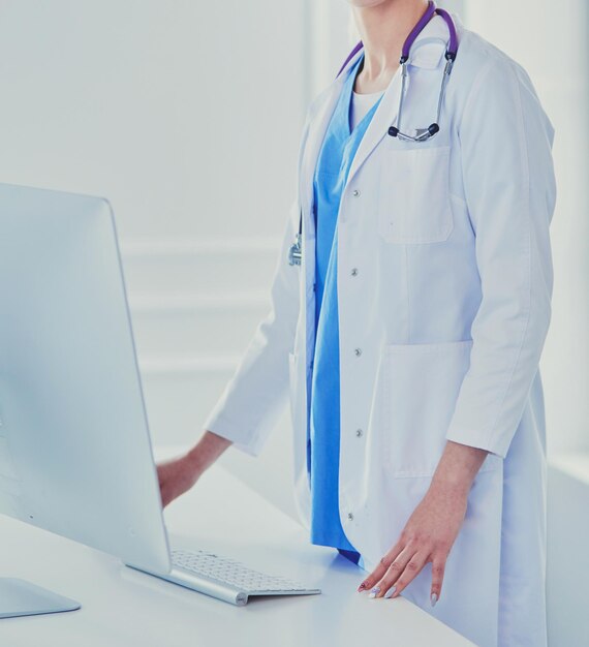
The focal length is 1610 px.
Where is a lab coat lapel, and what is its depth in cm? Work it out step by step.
Location: (317, 137)
Edge pixels: (307, 230), (357, 53)
Apparent span = √((357 − 307)² + (230 − 53)²) = 184 px
True span ≈ 28.6 cm
Distance from the camera = focal length × true span / apparent span = 1610 × 28.6 / 184 = 250.2 cm
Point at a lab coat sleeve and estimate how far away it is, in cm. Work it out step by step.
Location: (505, 249)
Edge pixels: (499, 454), (512, 63)
Apparent span = √((512 − 499)² + (454 − 63)²) = 391 px
True span ≈ 53.1 cm
Distance from the camera = focal length × true span / apparent span = 1610 × 53.1 / 391 = 218.6 cm
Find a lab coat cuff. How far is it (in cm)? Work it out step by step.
Location: (478, 440)
Edge pixels: (446, 432), (507, 449)
Apparent span = √((507 − 446)² + (449 − 432)²) = 63 px
True span ≈ 8.5 cm
Distance from the camera = focal length × true span / apparent span = 1610 × 8.5 / 63 = 217.2 cm
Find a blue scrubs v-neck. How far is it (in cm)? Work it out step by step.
Location: (328, 324)
Edge pixels: (323, 543), (361, 59)
Apparent span = √((361 − 323)² + (543 − 59)²) = 485 px
True span ≈ 71.9 cm
Distance from the camera = focal length × true span / apparent span = 1610 × 71.9 / 485 = 238.7 cm
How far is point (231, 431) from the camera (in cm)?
252.3
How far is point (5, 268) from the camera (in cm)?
191.5
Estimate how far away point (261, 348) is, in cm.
255.4
